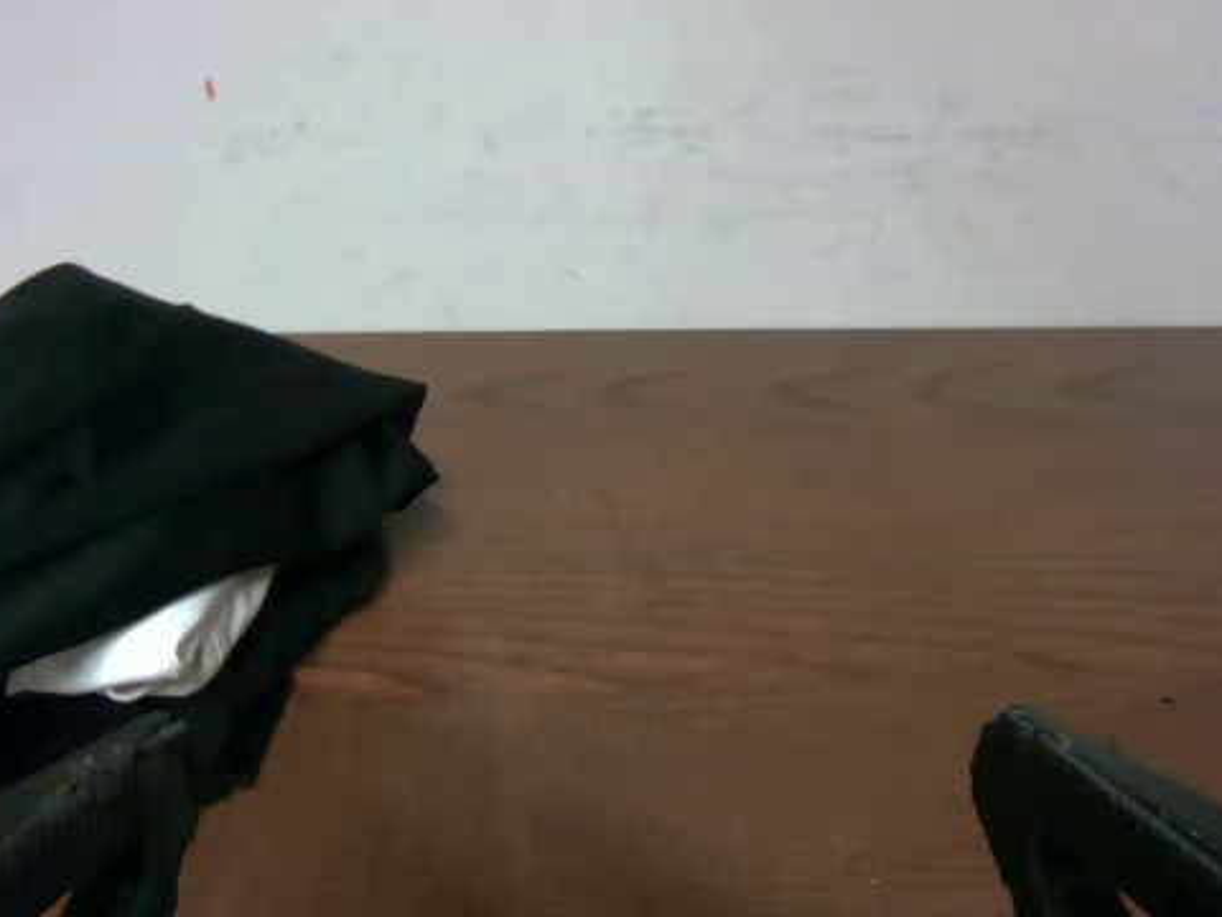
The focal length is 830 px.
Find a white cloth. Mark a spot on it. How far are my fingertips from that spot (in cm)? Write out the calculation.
Where the fingertips would meet: pixel (584, 753), depth ≈ 9.5 cm
White cloth: pixel (159, 658), depth ≈ 24.2 cm
Forward = object depth − fingertip depth = 24.2 − 9.5 = 14.7 cm
Right of the fingertips ≈ -12.7 cm
Down from the fingertips ≈ 2.5 cm
Straight-line distance = √(forward² + right² + down²) = √(14.7² + (-12.7)² + 2.5²) = 19.6 cm
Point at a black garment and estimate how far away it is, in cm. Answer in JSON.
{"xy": [90, 454], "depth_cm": 27.9}
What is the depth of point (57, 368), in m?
0.29
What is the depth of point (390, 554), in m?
0.39
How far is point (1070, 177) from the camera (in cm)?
57.0
